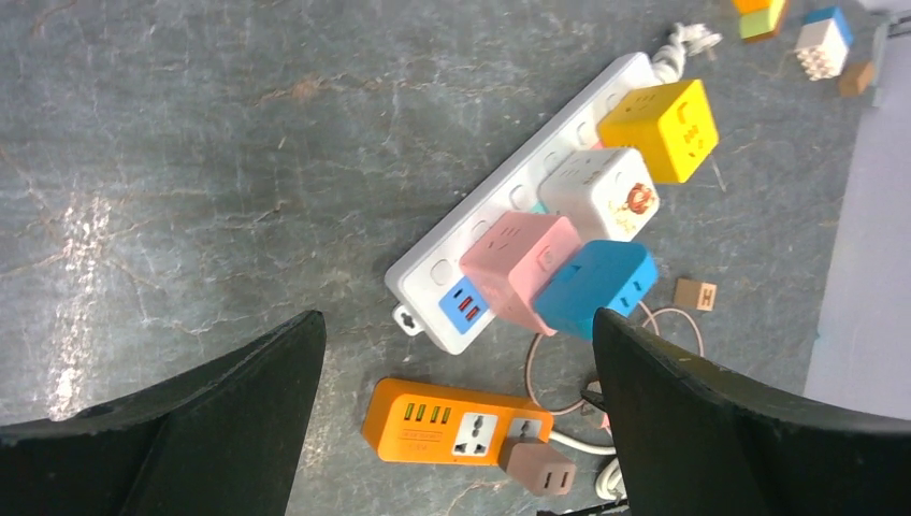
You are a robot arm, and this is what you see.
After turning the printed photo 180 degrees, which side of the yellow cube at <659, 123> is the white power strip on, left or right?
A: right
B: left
A
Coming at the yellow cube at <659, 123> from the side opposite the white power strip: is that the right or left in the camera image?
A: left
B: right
B
